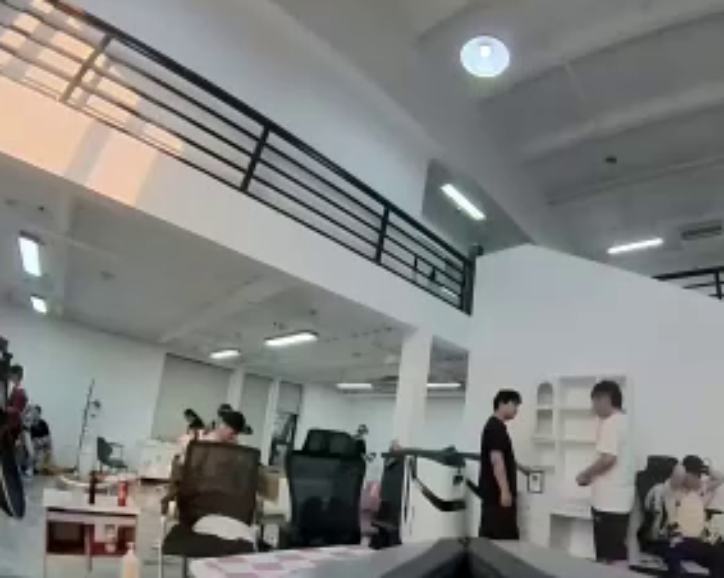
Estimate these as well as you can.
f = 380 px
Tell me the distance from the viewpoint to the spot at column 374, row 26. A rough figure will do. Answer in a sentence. Its depth is about 4.5 metres.
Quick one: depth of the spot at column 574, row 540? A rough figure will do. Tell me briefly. About 2.7 metres from the camera.
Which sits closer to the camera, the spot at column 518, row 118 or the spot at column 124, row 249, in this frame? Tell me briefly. Closer: the spot at column 124, row 249
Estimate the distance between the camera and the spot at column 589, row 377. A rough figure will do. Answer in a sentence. It's roughly 3.2 metres from the lens.
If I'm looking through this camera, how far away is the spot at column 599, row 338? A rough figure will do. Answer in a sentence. That's 3.3 metres.
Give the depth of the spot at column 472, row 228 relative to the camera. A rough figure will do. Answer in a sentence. The spot at column 472, row 228 sits about 7.3 metres away.
